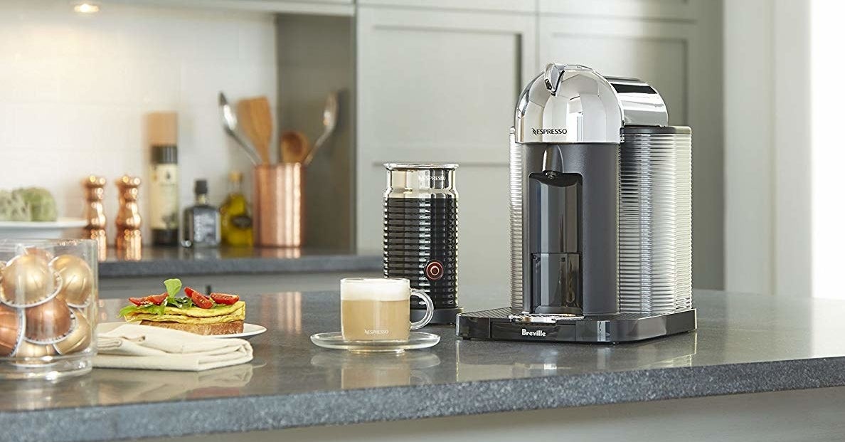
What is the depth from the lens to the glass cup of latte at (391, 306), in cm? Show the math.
Opposite edges: (340, 310), (434, 310)
Actual span across the view ~ 10.2 cm
Apparent span = 434 - 340 = 94 px
Focal length ~ 1890 px
Distance from the camera = focal length * actual span / apparent span = 1890 * 10.2 / 94 = 205.1 cm
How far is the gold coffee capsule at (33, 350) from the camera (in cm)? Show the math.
Opposite edges: (15, 352), (55, 352)
Actual span across the view ~ 4.0 cm
Apparent span = 55 - 15 = 40 px
Distance from the camera = focal length * actual span / apparent span = 1890 * 4.0 / 40 = 189.0 cm
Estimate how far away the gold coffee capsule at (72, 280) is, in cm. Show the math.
Opposite edges: (65, 254), (84, 305)
Actual span across the view ~ 5.4 cm
Apparent span = sqrt((84 - 65)**2 + (305 - 254)**2) = 54 px
Distance from the camera = focal length * actual span / apparent span = 1890 * 5.4 / 54 = 189.0 cm
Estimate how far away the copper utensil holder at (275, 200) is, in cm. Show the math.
Opposite edges: (279, 163), (278, 247)
Actual span across the view ~ 19.4 cm
Apparent span = sqrt((279 - 278)**2 + (247 - 163)**2) = 84 px
Distance from the camera = focal length * actual span / apparent span = 1890 * 19.4 / 84 = 436.5 cm
